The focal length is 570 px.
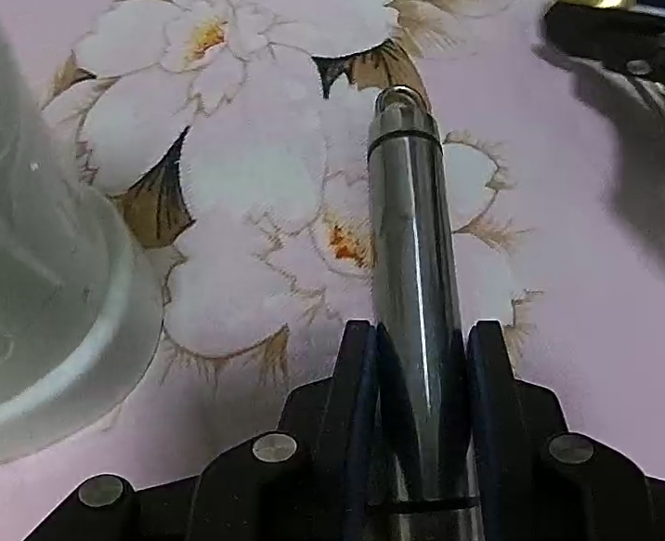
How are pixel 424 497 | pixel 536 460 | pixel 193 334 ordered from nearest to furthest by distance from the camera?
pixel 536 460, pixel 424 497, pixel 193 334

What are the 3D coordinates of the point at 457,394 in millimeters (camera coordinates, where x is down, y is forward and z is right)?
(25, 112, 25)

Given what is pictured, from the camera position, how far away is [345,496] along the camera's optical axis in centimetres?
7.6

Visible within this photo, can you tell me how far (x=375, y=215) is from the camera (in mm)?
133

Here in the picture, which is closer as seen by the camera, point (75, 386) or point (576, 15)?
point (75, 386)

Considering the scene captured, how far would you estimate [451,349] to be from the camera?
0.115m

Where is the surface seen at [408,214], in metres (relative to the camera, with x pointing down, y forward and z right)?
(-0.013, 0.128, 0.017)

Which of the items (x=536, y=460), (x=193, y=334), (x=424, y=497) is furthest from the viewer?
(x=193, y=334)

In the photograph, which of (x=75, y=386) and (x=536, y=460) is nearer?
(x=536, y=460)

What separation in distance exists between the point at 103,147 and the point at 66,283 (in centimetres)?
6.4

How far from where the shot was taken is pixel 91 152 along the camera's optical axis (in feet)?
0.469

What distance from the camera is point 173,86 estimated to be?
149 mm

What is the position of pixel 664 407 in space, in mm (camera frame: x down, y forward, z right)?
(37, 124, 82)

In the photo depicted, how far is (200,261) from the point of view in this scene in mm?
133

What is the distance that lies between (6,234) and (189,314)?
0.060 metres

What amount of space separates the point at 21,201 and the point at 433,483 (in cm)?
8.7

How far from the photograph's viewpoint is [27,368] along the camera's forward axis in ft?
0.306

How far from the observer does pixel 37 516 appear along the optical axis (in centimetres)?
11.0

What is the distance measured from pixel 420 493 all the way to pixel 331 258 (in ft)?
0.186

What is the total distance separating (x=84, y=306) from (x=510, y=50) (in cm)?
14.2

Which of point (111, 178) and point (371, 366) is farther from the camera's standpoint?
point (111, 178)

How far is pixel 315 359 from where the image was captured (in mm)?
125
